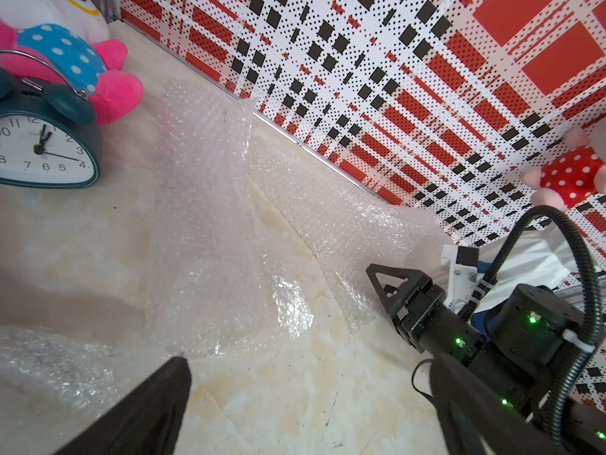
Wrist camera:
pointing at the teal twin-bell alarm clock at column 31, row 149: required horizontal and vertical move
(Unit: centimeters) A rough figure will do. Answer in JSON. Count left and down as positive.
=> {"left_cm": 24, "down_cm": -4}
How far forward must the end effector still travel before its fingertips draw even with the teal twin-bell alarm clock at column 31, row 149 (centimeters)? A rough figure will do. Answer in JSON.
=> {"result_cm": 17}
